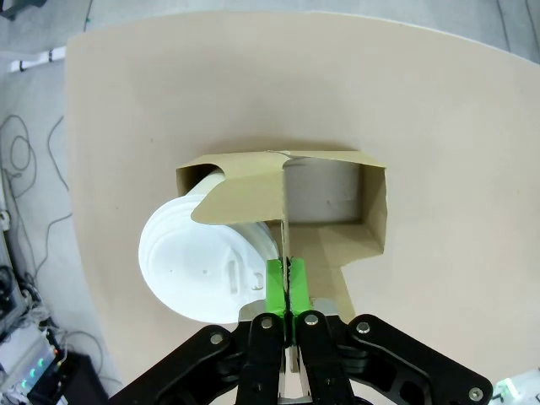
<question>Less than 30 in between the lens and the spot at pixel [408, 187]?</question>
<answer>yes</answer>
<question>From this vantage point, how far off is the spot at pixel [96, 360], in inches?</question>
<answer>around 63.6 in</answer>
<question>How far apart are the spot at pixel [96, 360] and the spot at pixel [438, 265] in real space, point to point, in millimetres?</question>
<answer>around 2078 mm</answer>
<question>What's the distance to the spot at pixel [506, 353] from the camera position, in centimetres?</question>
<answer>around 41.2 cm</answer>
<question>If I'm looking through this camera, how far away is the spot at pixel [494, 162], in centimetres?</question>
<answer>around 32.4 cm</answer>
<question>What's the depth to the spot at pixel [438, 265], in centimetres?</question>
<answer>around 36.4 cm</answer>
